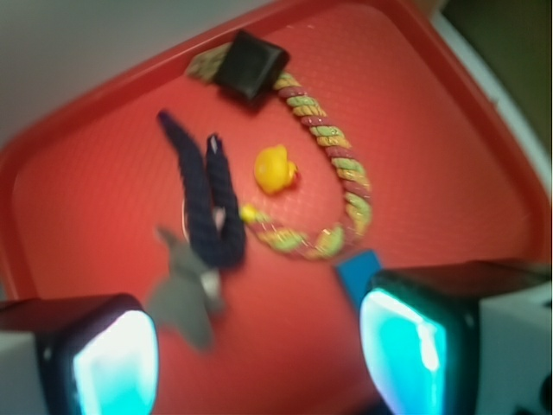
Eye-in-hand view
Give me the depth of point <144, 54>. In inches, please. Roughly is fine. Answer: It's roughly 9 in from the lens.
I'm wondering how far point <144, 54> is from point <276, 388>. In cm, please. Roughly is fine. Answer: I'd say 29 cm.
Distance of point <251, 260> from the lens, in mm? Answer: 213 mm or so.
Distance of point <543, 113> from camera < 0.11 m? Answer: no
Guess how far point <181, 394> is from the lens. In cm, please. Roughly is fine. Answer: Somewhere near 20 cm.
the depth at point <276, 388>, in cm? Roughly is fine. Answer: It's about 20 cm away.
